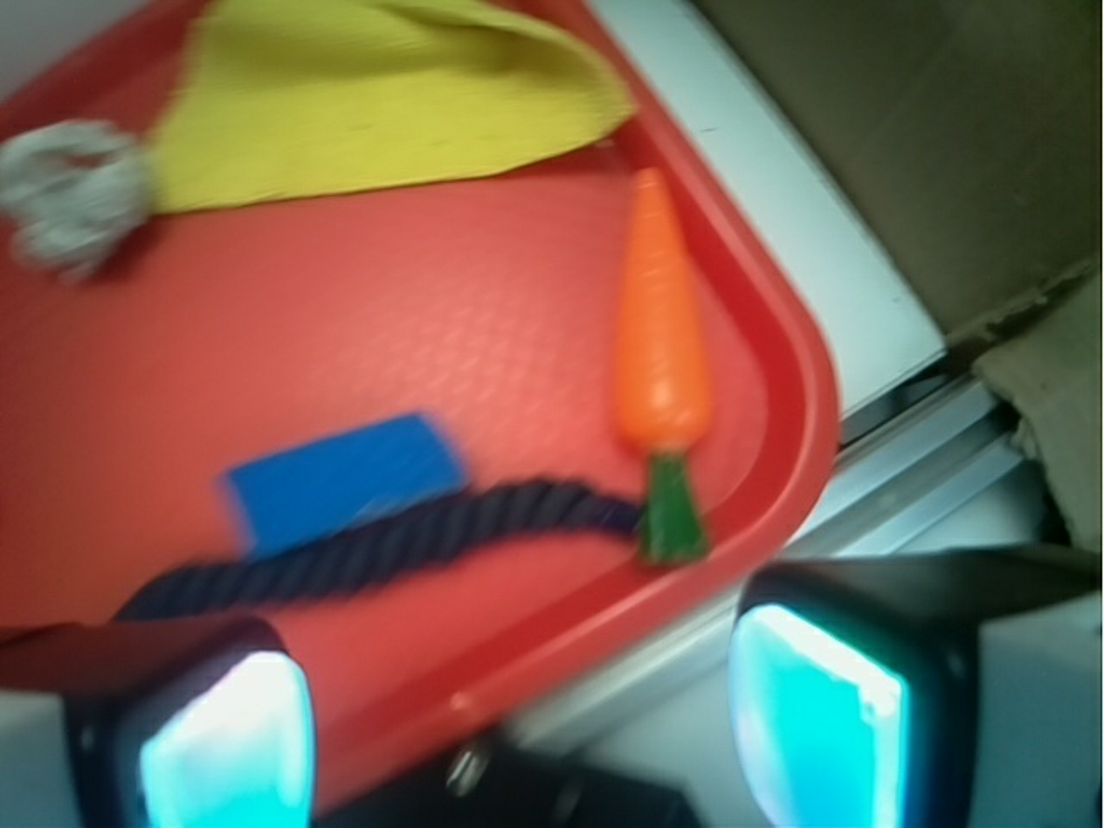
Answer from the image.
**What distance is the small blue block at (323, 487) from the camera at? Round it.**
I'd estimate 17 cm.

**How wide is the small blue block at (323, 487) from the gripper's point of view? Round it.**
My estimate is 3 cm.

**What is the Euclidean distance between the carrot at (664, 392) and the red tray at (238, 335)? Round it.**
I get 15 cm.

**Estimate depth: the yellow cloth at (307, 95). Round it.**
Approximately 21 cm.

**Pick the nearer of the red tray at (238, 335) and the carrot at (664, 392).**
Looks like the carrot.

